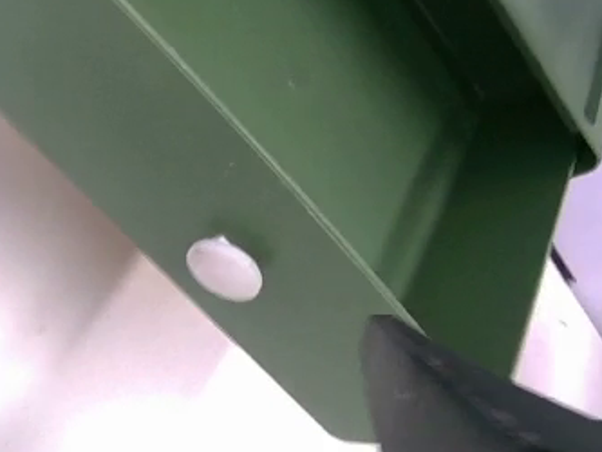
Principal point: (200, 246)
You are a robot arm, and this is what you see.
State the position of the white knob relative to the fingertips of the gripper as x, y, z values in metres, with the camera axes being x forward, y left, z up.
[0.039, -0.011, 0.012]
